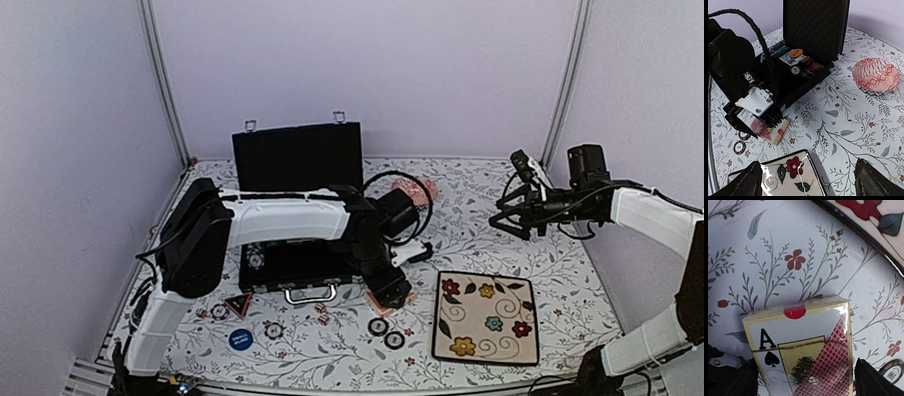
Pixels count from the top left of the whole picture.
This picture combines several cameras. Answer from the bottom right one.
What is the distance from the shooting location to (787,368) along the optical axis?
0.281 ft

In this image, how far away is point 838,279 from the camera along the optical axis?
0.329ft

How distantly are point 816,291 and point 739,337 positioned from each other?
0.225 ft

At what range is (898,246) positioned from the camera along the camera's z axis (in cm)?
8.5

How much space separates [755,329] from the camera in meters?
0.081

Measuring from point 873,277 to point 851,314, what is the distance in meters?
0.034

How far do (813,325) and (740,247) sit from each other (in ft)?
0.239

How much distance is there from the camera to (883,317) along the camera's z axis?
0.360ft

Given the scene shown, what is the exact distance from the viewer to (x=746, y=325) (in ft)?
0.265

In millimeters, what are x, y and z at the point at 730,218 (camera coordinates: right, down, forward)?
(-56, -59, 85)

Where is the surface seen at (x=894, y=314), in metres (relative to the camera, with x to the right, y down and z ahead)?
(0.079, 0.016, 0.111)

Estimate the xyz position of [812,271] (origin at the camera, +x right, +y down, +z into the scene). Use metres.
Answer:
(0.004, -0.018, 0.098)

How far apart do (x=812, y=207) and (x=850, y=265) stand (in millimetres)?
51

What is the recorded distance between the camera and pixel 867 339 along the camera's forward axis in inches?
4.38

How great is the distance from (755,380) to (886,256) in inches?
4.91

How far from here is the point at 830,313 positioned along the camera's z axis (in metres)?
0.083

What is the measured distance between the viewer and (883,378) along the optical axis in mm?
64

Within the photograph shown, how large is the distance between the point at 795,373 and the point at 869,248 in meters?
0.105
